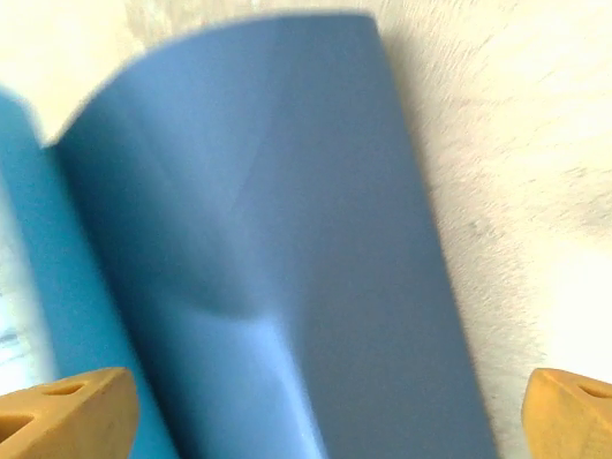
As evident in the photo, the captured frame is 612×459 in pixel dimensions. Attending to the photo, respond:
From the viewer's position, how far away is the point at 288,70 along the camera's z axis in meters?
0.10

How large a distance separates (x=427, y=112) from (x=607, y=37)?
48mm

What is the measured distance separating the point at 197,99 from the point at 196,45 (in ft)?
0.04

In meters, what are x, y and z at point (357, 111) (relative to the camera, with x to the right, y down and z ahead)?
(0.013, -0.029, 0.111)

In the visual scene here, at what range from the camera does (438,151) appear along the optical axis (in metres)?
0.13

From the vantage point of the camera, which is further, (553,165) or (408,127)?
(408,127)

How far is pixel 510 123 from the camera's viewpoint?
0.12 m

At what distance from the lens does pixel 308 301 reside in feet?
0.34

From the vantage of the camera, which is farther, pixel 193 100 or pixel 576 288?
pixel 576 288

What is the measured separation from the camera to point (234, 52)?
0.10 meters

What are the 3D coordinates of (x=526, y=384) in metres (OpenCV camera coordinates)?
(0.068, 0.048, 0.137)

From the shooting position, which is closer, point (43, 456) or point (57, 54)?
point (43, 456)

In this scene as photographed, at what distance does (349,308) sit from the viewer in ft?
0.36

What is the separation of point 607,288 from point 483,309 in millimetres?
36

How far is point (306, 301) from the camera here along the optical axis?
4.06 inches

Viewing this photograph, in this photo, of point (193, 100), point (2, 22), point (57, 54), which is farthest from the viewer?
point (2, 22)

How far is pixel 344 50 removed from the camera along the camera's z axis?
0.11 meters

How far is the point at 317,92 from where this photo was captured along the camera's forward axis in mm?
103

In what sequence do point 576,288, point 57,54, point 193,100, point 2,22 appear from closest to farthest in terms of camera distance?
1. point 193,100
2. point 576,288
3. point 57,54
4. point 2,22

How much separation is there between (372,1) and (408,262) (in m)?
0.08

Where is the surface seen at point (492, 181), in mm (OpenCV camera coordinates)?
(53, -13, 125)

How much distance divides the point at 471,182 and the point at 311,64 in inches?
2.33

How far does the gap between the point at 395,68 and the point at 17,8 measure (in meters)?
0.29
